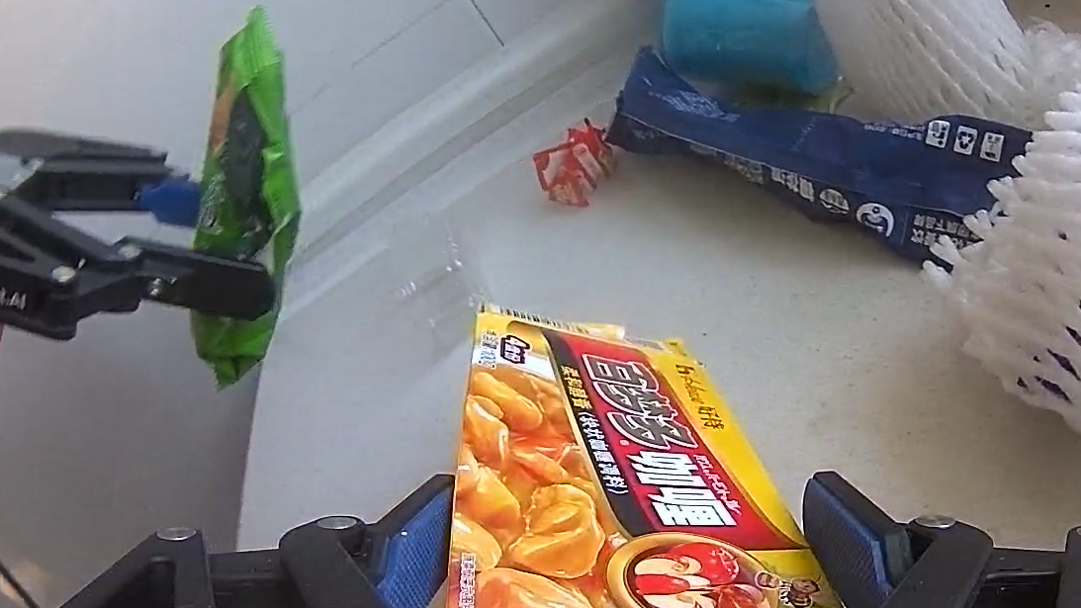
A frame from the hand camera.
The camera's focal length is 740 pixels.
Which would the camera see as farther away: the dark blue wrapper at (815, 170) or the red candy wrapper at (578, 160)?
My answer is the red candy wrapper.
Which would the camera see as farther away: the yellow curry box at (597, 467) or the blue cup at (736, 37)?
My answer is the blue cup.
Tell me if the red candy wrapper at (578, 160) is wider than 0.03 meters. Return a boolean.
True
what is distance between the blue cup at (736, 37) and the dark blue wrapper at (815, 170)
They're about 11.1 centimeters apart.
